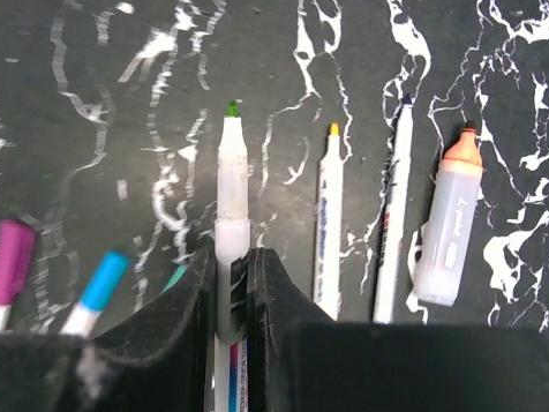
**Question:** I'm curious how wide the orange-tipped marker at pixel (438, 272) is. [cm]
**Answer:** Around 2.2cm

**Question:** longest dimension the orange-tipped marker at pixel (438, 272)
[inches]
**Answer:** Around 4.0in

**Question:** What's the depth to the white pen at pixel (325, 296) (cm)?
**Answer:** Around 24.1cm

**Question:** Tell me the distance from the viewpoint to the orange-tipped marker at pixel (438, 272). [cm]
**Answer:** Around 24.6cm

